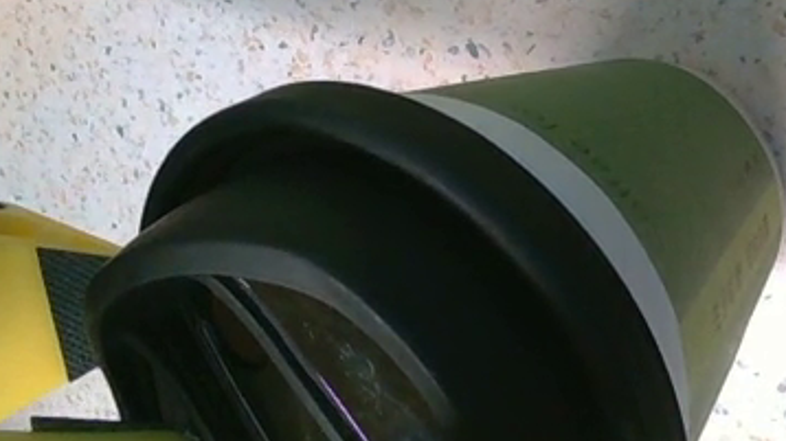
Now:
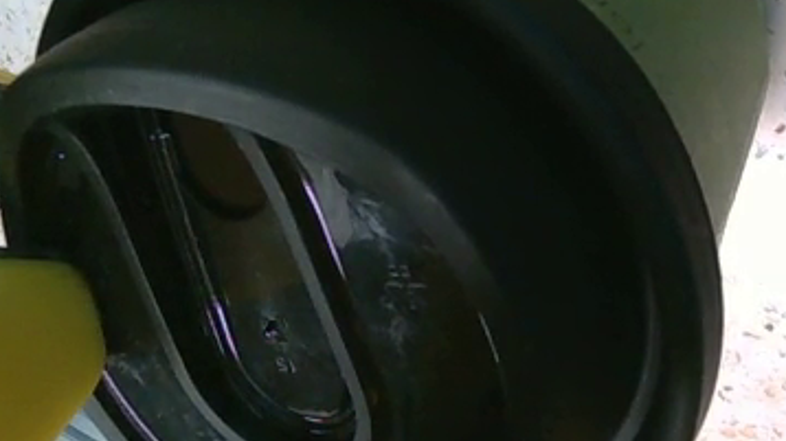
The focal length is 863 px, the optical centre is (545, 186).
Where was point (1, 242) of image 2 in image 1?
[113, 406]
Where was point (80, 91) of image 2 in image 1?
moved
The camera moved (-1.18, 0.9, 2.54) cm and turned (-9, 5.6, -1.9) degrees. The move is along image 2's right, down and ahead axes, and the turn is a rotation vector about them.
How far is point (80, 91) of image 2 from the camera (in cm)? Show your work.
In image 1: it moved, so can't triangulate
Depth ≈ 7.6 cm
